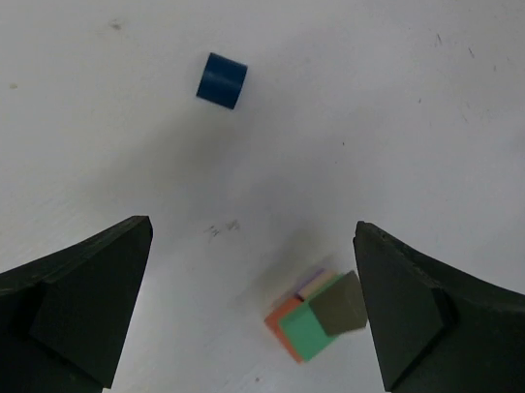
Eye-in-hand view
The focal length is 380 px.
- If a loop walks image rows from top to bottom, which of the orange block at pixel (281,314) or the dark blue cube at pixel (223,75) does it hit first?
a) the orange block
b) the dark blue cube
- b
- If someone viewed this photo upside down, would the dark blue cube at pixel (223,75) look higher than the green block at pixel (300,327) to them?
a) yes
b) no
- b
